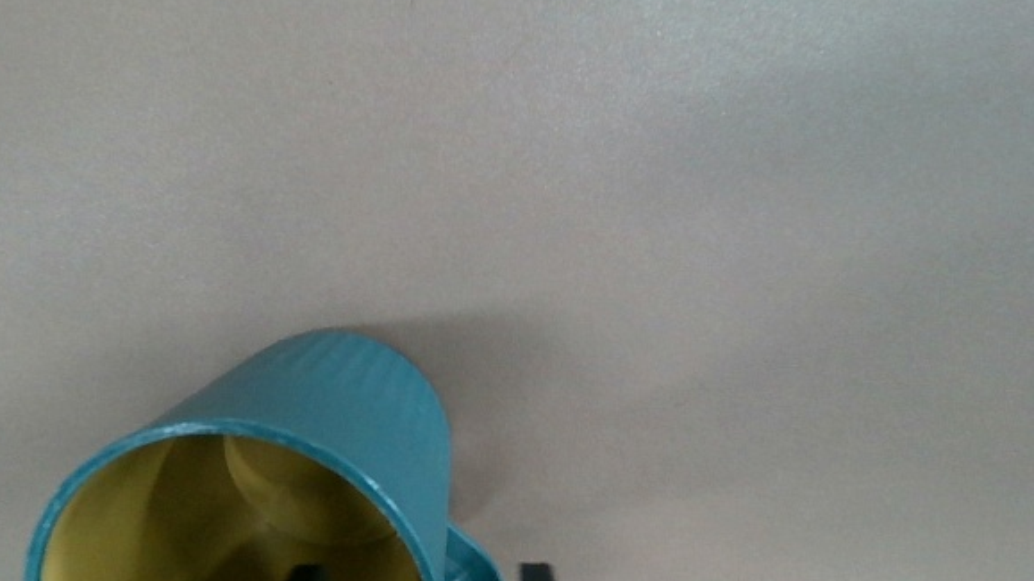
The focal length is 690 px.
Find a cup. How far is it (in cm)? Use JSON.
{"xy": [186, 565], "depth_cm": 18.4}
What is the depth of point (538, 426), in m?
0.22
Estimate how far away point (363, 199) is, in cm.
20.9
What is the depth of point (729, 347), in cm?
21.4
